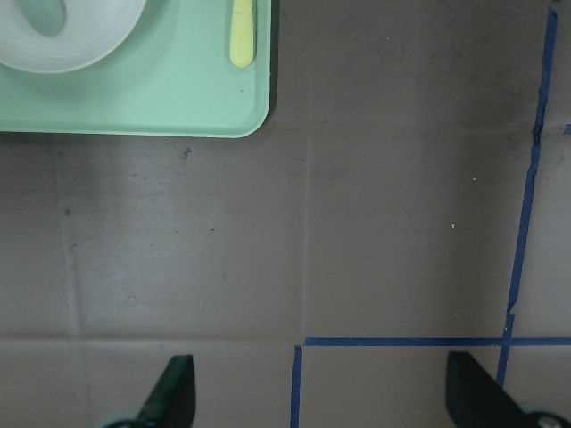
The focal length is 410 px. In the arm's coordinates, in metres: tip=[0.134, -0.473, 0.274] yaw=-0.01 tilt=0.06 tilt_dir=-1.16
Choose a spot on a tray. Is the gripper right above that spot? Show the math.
Tray: pixel (171, 82)
Spot straight below the gripper: (294, 228)
Gap right in the image: about -0.113 m
Gap up in the image: about 0.148 m
Image right, in the arm's axes = (cos(yaw), sin(yaw)) = (cos(-0.01), sin(-0.01)) = (1.000, -0.010)
Image up, in the arm's axes = (-sin(yaw), cos(yaw)) = (0.010, 1.000)
Move = gap right * image right + gap up * image up = -0.113 * (1.000, -0.010) + 0.148 * (0.010, 1.000) = (-0.112, 0.149) m
Target = tip + move = (0.134, -0.473) + (-0.112, 0.149) = (0.022, -0.324) m
Length of the move = sqrt((-0.112)^2 + 0.149^2) = 0.186 m
Lined up (within 0.02 m)? 0.186 >= 0.02, so no
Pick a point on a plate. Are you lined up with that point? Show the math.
Plate: pixel (95, 27)
Spot straight below the gripper: (294, 228)
Gap right in the image: about -0.179 m
Gap up in the image: about 0.197 m
Image right, in the arm's axes = (cos(yaw), sin(yaw)) = (cos(-0.01), sin(-0.01)) = (1.000, -0.010)
Image up, in the arm's axes = (-sin(yaw), cos(yaw)) = (0.010, 1.000)
Move = gap right * image right + gap up * image up = -0.179 * (1.000, -0.010) + 0.197 * (0.010, 1.000) = (-0.177, 0.199) m
Target = tip + move = (0.134, -0.473) + (-0.177, 0.199) = (-0.043, -0.274) m
Length of the move = sqrt((-0.177)^2 + 0.199^2) = 0.266 m
Lined up (within 0.02 m)? 0.266 >= 0.02, so no
